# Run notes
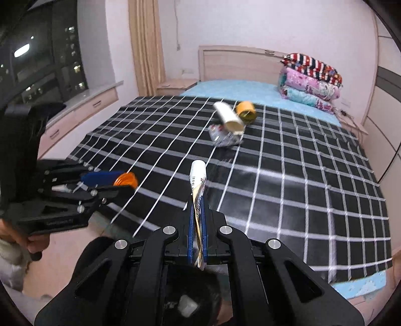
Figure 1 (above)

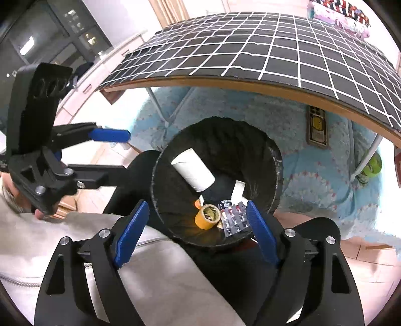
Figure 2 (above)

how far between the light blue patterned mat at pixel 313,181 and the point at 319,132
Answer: 155 millimetres
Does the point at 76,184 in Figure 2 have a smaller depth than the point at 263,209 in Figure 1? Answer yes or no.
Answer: Yes
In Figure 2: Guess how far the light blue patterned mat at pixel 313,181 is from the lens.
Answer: 309 millimetres
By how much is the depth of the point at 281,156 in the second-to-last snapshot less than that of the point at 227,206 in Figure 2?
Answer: 47 millimetres
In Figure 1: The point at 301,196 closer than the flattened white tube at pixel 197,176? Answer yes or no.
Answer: No
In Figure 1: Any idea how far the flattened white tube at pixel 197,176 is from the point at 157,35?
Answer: 2095 millimetres
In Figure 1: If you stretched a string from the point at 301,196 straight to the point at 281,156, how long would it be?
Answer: 94 millimetres
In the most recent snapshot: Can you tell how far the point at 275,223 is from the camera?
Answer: 84 millimetres
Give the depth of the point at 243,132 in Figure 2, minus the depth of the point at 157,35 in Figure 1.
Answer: -1100 millimetres
